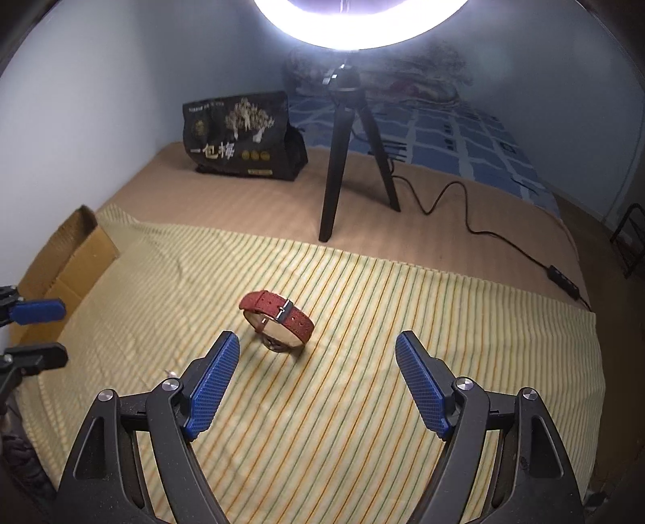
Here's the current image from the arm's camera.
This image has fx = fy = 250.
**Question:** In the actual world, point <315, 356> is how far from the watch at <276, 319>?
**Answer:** 56 mm

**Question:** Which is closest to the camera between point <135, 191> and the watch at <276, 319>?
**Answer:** the watch at <276, 319>

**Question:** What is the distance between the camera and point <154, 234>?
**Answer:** 316 mm

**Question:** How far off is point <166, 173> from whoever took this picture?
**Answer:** 454 mm

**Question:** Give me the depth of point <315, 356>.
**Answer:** 200 mm

